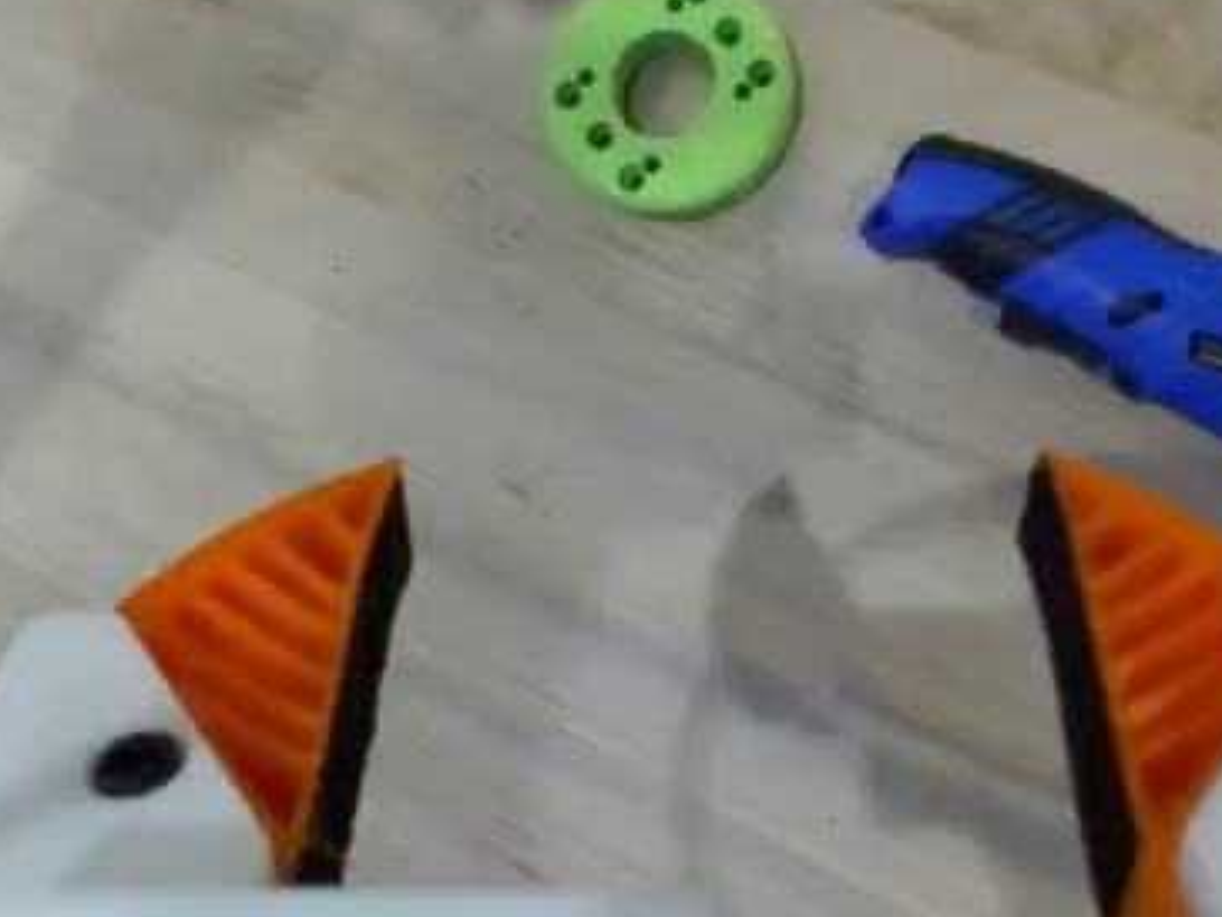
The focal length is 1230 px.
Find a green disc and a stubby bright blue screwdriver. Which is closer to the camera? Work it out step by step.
Green disc: pixel (666, 8), depth: about 42.8 cm
Stubby bright blue screwdriver: pixel (1159, 310), depth: about 36.8 cm
Comparison: 36.8 < 42.8
Closer to the camera: stubby bright blue screwdriver
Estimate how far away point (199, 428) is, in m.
0.480
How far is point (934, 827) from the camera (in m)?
0.423
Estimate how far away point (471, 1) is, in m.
0.464
